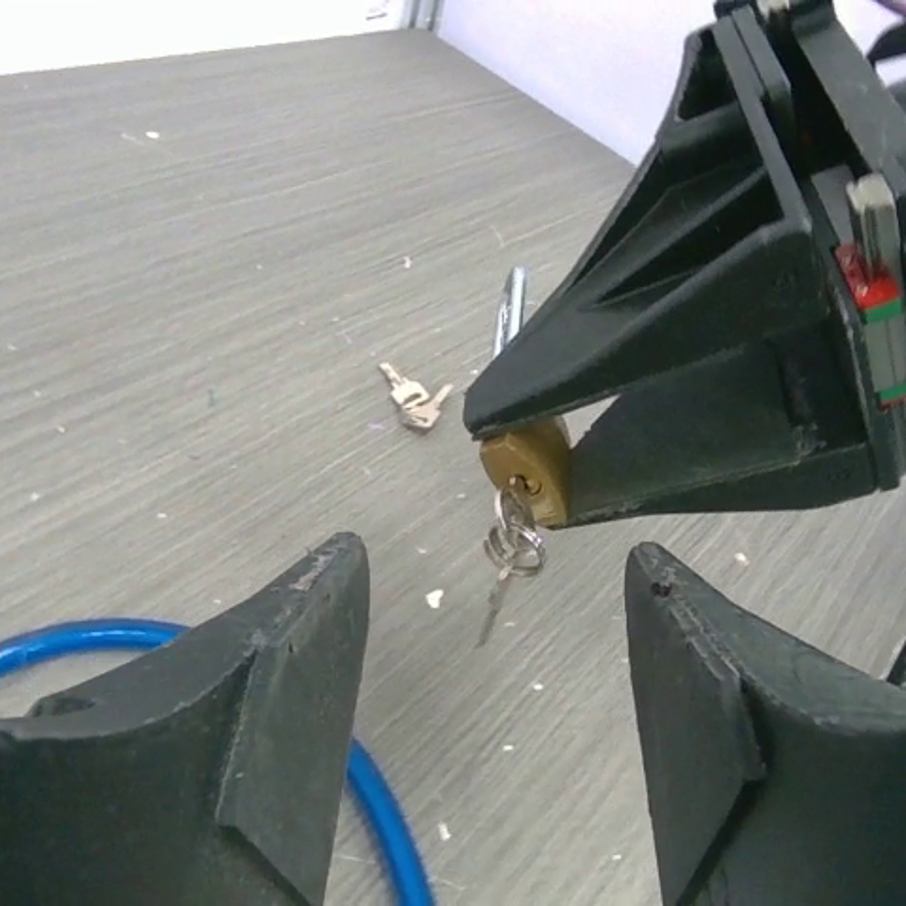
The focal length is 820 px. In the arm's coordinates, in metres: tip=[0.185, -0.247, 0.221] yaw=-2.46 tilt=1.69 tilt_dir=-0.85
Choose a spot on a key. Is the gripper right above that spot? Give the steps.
Key: at (410, 395)
Spot straight below the gripper: below the picture
Gap right in the picture ≈ 0.001 m
Gap up in the picture ≈ 0.273 m
Picture right, in the arm's axes = (cos(yaw), sin(yaw)) = (cos(-2.46), sin(-2.46)) = (-0.777, -0.630)
Picture up, in the arm's axes = (-sin(yaw), cos(yaw)) = (0.630, -0.777)
Move = gap right × picture right + gap up × picture up = 0.001 × (-0.777, -0.630) + 0.273 × (0.630, -0.777) = (0.171, -0.213) m
Goal = tip + move = (0.185, -0.247) + (0.171, -0.213) = (0.356, -0.460) m
Distance to move = √(0.171² + (-0.213)²) = 0.273 m
Lined up (within 0.02 m)? 0.273 ≥ 0.02, so no
